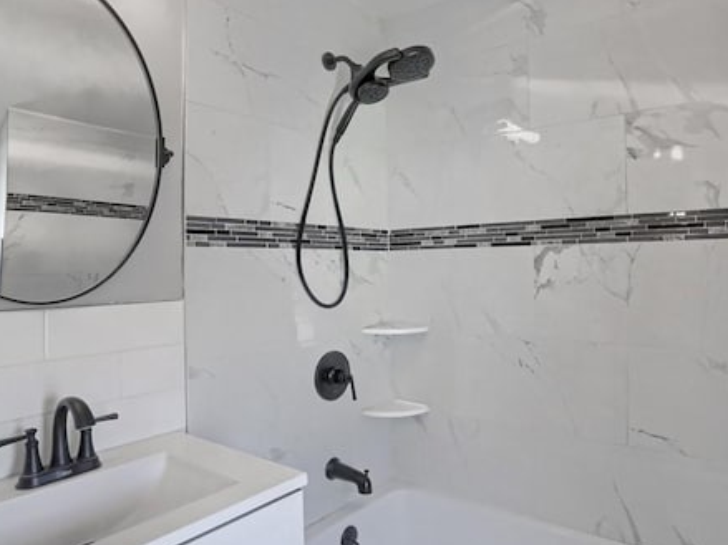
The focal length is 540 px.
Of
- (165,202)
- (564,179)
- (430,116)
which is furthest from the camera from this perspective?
(430,116)

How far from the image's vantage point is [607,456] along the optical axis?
5.62 ft

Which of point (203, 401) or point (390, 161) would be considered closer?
point (203, 401)

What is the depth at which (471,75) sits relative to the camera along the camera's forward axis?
199 centimetres

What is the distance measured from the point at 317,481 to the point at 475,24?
1.74 m

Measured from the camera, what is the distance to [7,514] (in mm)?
1069

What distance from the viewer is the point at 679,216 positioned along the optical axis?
5.10 feet

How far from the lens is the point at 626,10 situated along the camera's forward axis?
5.40 feet

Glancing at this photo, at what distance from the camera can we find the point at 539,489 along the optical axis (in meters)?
1.86

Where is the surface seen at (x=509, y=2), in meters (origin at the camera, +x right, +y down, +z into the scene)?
(0.52, -0.96, 1.89)

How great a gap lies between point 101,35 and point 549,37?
137 centimetres

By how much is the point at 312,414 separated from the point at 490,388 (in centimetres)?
64

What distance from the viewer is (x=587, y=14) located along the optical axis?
1721 mm

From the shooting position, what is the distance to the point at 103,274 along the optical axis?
1347 millimetres

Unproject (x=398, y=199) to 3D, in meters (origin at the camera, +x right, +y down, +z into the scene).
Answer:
(0.14, -0.30, 2.20)

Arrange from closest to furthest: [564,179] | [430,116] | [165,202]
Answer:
1. [165,202]
2. [564,179]
3. [430,116]

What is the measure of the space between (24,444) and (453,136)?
63.6 inches

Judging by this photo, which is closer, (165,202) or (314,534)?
(165,202)

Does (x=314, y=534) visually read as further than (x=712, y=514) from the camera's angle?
Yes

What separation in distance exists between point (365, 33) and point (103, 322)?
147 centimetres

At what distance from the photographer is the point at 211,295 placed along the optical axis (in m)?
1.59

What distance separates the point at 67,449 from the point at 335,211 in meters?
1.12

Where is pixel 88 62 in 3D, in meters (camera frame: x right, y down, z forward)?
(-0.66, -0.51, 1.33)
